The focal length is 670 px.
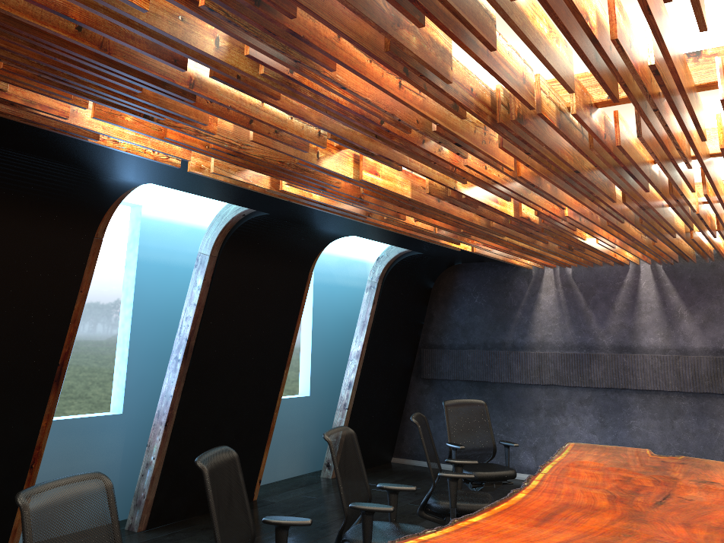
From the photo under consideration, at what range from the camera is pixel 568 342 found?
9.68 meters

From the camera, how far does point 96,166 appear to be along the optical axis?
4.77 m

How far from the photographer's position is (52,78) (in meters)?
2.77

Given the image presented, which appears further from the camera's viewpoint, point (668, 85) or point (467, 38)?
point (668, 85)

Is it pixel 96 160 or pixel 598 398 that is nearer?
pixel 96 160

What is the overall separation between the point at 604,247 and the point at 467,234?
5.86ft

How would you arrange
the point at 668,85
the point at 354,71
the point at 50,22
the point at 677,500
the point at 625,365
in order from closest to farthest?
the point at 50,22 → the point at 354,71 → the point at 668,85 → the point at 677,500 → the point at 625,365

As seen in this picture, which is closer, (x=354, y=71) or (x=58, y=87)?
(x=354, y=71)

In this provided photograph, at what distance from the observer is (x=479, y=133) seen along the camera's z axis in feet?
12.2

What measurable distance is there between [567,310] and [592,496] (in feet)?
16.5

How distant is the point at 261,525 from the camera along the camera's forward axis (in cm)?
720

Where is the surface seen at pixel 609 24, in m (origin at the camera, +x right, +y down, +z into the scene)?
(0.90, -0.89, 2.34)

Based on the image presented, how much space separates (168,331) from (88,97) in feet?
16.8

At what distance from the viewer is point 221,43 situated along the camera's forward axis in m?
2.55

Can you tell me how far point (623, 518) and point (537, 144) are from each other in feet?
7.80

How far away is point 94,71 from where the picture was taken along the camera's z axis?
106 inches

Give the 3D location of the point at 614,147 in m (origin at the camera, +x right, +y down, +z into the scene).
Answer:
(1.46, -0.72, 3.82)

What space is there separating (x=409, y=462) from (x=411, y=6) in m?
9.48

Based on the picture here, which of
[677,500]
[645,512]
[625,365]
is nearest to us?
[645,512]

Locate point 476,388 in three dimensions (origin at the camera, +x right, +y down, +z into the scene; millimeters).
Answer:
(1711, 1731, 10351)

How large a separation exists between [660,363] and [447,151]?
633cm

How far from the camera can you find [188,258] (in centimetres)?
806

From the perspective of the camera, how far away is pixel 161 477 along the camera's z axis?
6899 millimetres
